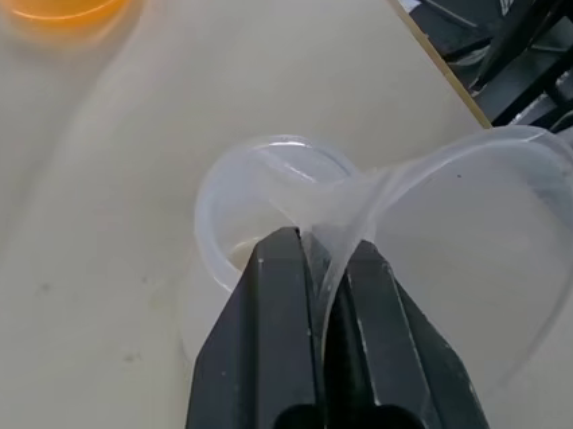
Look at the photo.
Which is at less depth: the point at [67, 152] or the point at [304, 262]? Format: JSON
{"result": "point at [304, 262]"}

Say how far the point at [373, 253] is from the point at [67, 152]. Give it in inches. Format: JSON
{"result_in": 10.2}

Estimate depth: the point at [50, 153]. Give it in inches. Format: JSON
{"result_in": 11.6}

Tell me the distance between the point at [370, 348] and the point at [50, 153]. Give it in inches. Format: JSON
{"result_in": 10.9}

